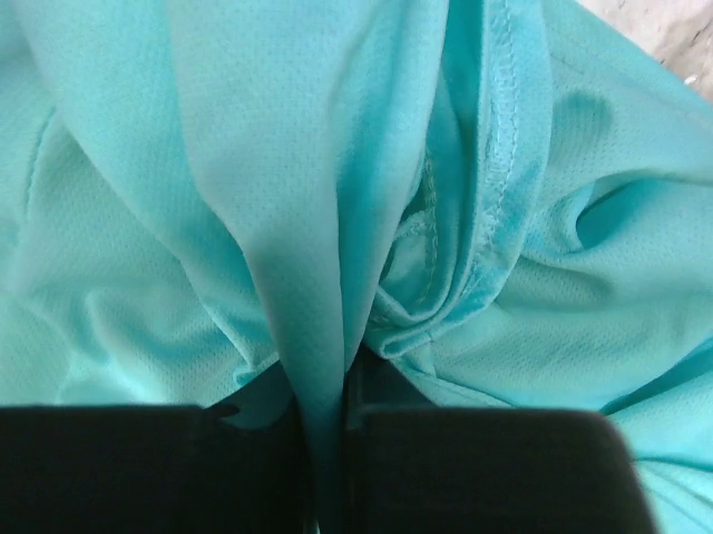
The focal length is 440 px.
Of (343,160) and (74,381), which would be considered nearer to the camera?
(343,160)

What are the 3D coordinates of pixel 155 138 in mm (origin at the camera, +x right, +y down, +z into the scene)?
(-45, -30, 95)

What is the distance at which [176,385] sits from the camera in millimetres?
120

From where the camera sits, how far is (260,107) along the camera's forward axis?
84mm

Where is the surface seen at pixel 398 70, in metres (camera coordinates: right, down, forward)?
(0.008, -0.044, 0.093)

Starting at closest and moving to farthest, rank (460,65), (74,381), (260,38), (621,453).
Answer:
1. (621,453)
2. (260,38)
3. (460,65)
4. (74,381)

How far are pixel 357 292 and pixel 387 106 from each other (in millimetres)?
42

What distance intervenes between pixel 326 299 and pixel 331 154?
3.1cm

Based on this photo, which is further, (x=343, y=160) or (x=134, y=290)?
(x=134, y=290)

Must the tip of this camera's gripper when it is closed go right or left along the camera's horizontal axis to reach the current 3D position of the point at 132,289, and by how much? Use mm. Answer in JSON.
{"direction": "left", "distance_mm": 54}

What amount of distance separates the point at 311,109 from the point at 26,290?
9.3 centimetres

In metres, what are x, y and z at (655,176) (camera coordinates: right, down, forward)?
(0.077, -0.025, 0.112)

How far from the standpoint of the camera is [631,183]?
4.53 inches

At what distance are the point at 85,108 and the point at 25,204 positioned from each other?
0.116 ft

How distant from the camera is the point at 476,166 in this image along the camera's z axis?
0.106 metres

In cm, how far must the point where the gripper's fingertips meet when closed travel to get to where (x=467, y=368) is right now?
4.6

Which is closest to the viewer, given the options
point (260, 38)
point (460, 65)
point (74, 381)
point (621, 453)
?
point (621, 453)

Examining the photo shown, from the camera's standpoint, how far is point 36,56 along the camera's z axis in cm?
9.5

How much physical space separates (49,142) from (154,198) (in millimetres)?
36

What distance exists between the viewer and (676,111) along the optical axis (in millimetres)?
113

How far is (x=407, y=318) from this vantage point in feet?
0.363

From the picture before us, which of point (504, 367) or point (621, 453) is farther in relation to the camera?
point (504, 367)

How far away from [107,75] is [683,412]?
0.590ft

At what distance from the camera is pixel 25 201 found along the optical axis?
110 millimetres

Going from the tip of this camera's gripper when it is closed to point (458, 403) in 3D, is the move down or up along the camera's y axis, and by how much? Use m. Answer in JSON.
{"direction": "down", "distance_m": 0.019}

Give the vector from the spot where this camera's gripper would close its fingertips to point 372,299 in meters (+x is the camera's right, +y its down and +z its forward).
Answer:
(0.010, -0.012, -0.046)

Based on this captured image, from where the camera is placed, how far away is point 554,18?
0.368 ft
